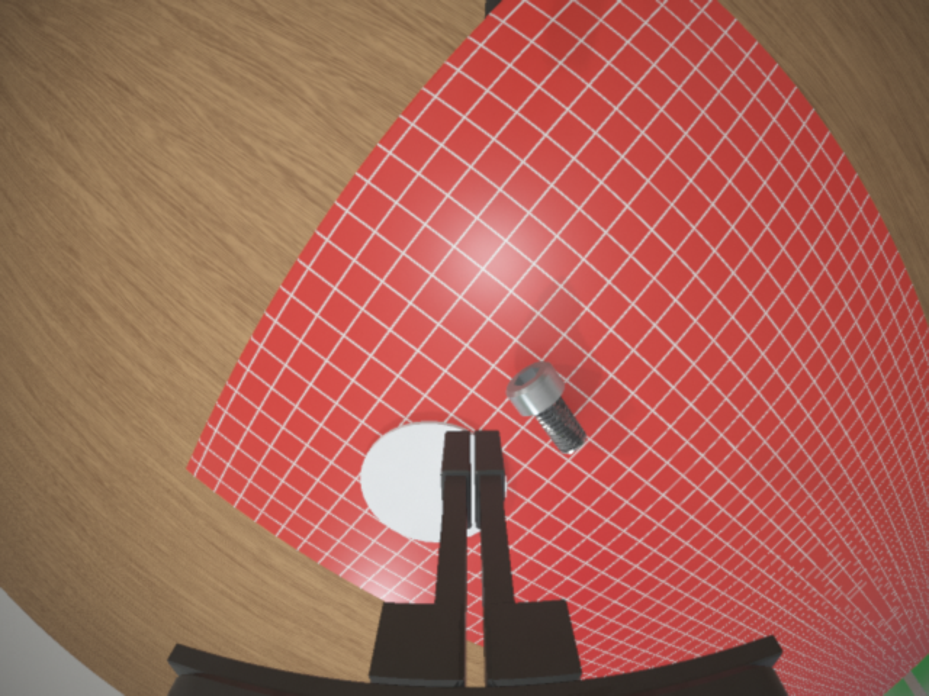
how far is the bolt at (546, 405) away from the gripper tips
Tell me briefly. Distance from the fingertips to the bolt at (546, 405): 79 mm.
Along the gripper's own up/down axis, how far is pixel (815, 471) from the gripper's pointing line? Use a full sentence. In the gripper's frame, pixel (815, 471) sits relative to its pointing line, up or down, at 96 mm down.
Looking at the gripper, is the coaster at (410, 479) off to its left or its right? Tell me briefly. The coaster at (410, 479) lies to the gripper's left.
